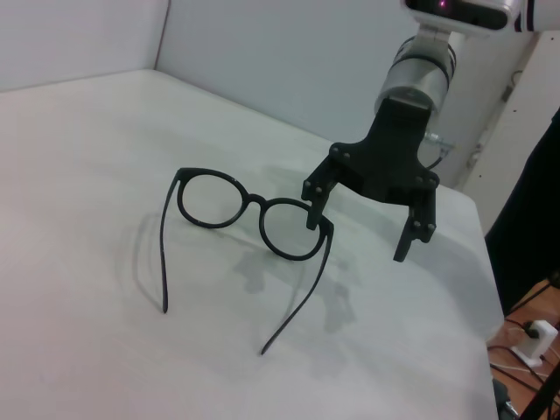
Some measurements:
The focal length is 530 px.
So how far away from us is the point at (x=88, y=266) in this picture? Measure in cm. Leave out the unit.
37.9
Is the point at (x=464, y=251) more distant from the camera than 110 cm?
No.
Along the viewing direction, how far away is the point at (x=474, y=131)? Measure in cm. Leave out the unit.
187.8
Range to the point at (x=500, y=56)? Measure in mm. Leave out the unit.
1732
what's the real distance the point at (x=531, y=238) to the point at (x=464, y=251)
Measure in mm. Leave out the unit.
558
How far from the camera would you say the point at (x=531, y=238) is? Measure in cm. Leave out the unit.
110.6
